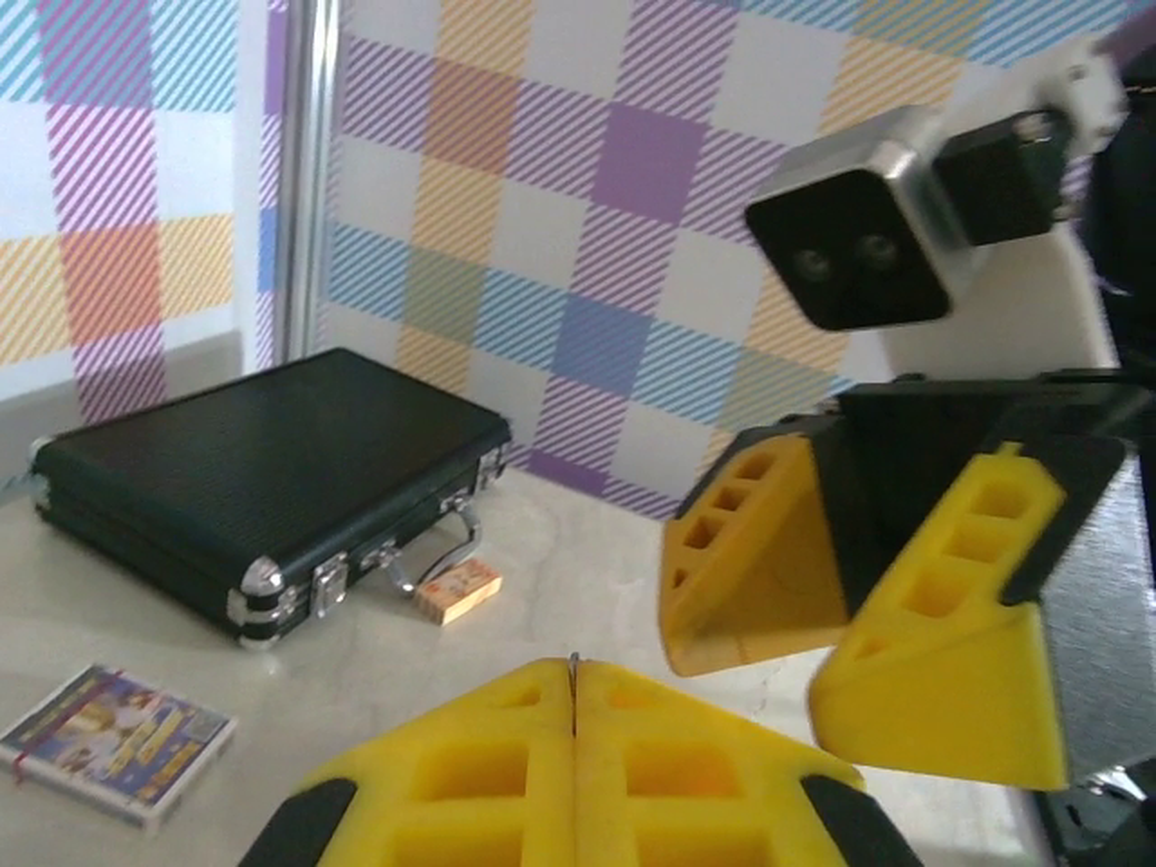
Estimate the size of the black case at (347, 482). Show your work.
Actual span ≈ 30.7 cm
Edge pixels: (110, 556), (510, 432)
Span in pixels = √((510 - 110)² + (556 - 432)²) = 419 px
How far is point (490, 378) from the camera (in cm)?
75.6
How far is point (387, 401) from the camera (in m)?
0.611
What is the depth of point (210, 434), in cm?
49.8
